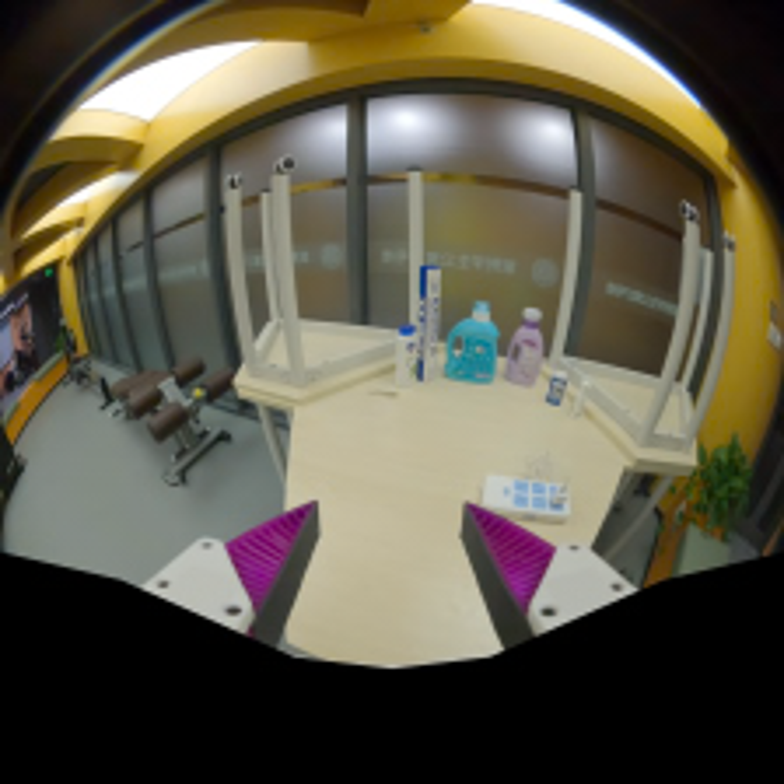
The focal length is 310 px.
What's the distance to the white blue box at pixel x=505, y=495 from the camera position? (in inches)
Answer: 23.2 inches
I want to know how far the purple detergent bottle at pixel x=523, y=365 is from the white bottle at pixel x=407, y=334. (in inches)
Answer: 16.8 inches
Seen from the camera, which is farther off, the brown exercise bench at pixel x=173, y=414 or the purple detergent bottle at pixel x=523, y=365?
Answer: The brown exercise bench
